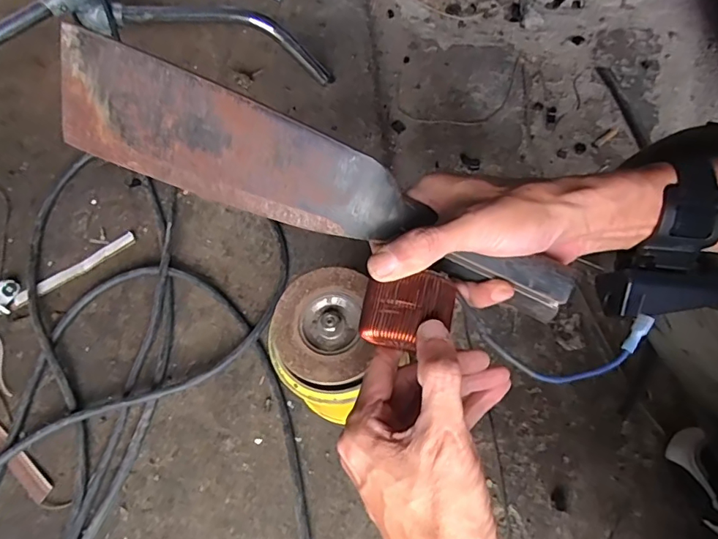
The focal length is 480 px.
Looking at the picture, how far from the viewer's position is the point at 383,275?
0.834 feet

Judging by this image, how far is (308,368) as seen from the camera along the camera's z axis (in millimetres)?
353

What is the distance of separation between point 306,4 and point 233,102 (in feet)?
2.36

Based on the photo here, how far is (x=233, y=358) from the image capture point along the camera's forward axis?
0.63 metres

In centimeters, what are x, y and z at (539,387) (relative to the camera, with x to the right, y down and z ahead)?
(24.2, 15.9, 65.1)

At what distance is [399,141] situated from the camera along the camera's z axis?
32.50 inches

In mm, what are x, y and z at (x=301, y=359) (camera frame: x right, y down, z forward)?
(-42, 66, 355)

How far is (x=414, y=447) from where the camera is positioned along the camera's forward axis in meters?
0.23

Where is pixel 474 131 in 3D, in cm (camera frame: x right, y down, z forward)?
(19.3, -23.1, 81.0)

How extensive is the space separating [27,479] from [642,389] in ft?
2.62

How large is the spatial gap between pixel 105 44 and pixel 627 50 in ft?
2.90

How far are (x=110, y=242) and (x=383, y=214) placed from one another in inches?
22.74

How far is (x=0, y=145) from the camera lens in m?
0.83

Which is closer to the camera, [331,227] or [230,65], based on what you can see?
[331,227]

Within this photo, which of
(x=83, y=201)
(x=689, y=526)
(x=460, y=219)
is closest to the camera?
(x=460, y=219)

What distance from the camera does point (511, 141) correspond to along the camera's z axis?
0.81 meters

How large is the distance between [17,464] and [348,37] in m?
0.82

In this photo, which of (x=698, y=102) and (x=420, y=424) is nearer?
(x=420, y=424)

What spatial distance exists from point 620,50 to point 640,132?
0.18 m

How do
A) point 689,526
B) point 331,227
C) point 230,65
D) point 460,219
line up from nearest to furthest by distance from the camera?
point 460,219 → point 331,227 → point 689,526 → point 230,65

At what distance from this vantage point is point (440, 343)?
0.779ft

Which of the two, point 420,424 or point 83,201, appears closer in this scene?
point 420,424

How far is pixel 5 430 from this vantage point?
2.101ft
